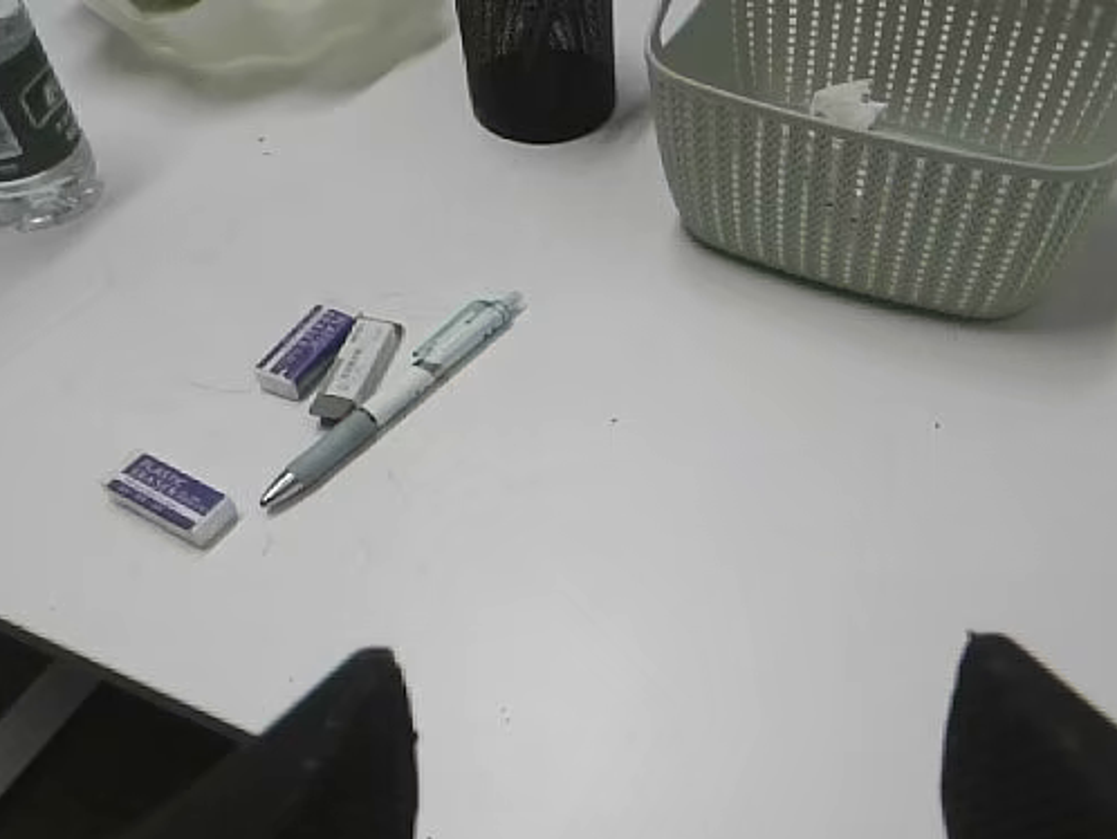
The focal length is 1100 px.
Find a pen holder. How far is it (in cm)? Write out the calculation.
Location: (537, 54)
Edges: (467, 71), (613, 71)
Apparent span = 613 - 467 = 146 px
Actual span ~ 7.3 cm
Distance = focal length * actual span / apparent span = 1100 * 7.3 / 146 = 55.0 cm
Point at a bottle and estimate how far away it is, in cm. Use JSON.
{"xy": [37, 180], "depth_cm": 49.7}
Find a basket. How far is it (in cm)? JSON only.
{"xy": [949, 207], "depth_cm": 43.2}
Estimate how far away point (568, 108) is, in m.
0.56
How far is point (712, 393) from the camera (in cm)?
45.7
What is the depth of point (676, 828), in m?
0.34
